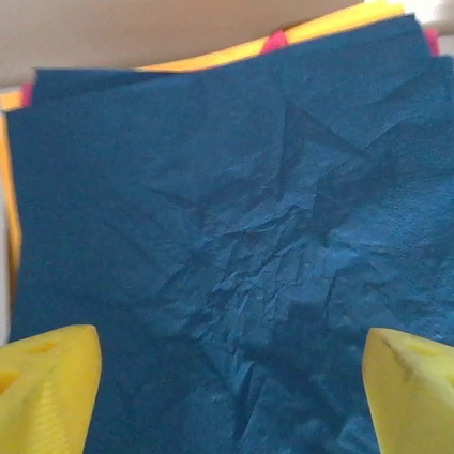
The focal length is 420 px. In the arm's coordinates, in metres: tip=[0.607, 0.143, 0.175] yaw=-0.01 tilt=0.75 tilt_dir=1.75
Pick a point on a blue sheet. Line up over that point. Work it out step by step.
Blue sheet: at (242, 215)
Where the gripper would land: (264, 333)
Gap right in the image ~ -0.008 m
Gap up in the image ~ 0.048 m
Image right, in the arm's axes = (cos(yaw), sin(yaw)) = (cos(-0.01), sin(-0.01)) = (1.000, -0.010)
Image up, in the arm's axes = (-sin(yaw), cos(yaw)) = (0.010, 1.000)
Move = gap right * image right + gap up * image up = -0.008 * (1.000, -0.010) + 0.048 * (0.010, 1.000) = (-0.008, 0.048) m
Goal = tip + move = (0.607, 0.143) + (-0.008, 0.048) = (0.599, 0.191) m
Distance to move = sqrt((-0.008)**2 + 0.048**2) = 0.049 m
Lined up already (within 0.02 m)? 0.049 >= 0.02, so no
